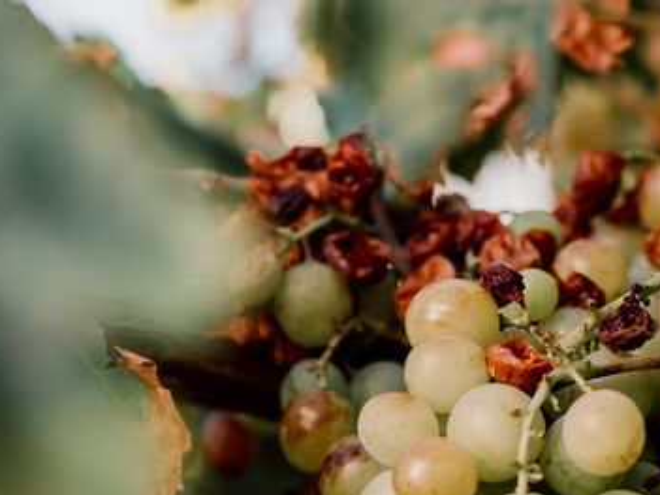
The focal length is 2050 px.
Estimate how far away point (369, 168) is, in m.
0.414
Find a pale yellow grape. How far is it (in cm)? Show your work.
Location: (493, 430)
Endpoints: (480, 386), (510, 479)
Apparent size = sqrt((510 - 480)^2 + (479 - 386)^2) = 98 px
Real size ≈ 1.6 cm
Distance = focal length * real size / apparent size = 2050 * 1.6 / 98 = 33.5 cm
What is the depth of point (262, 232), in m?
0.402
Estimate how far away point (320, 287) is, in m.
0.396
